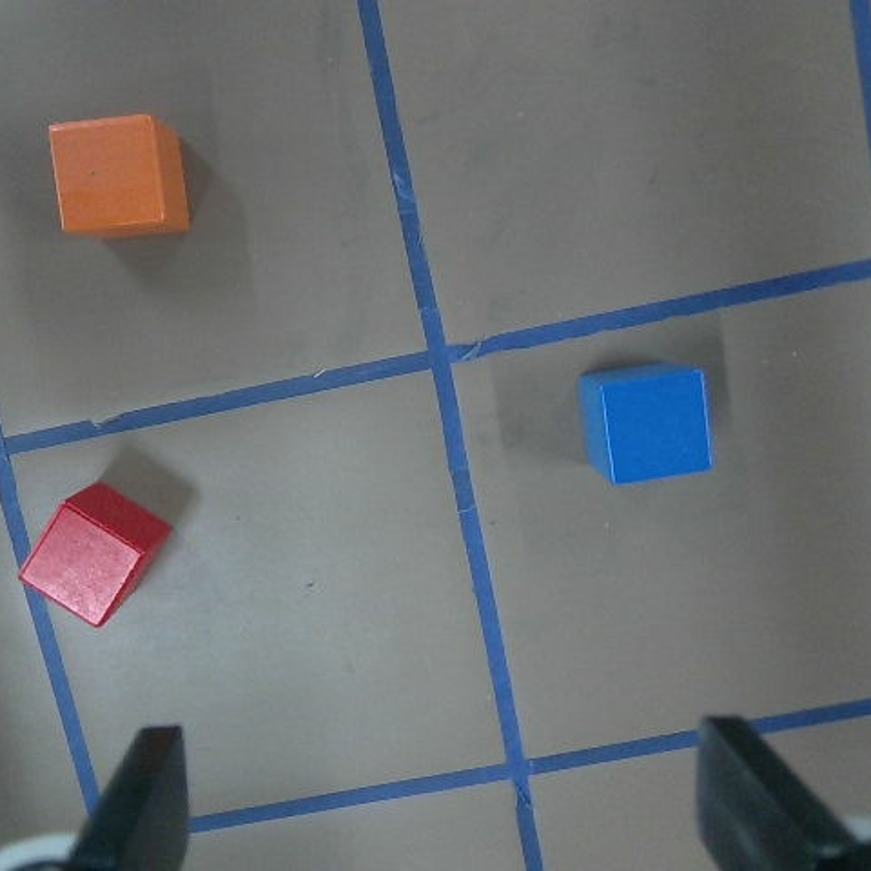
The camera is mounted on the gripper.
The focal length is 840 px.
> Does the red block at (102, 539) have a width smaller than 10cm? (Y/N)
Y
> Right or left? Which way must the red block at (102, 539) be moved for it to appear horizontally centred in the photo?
Right
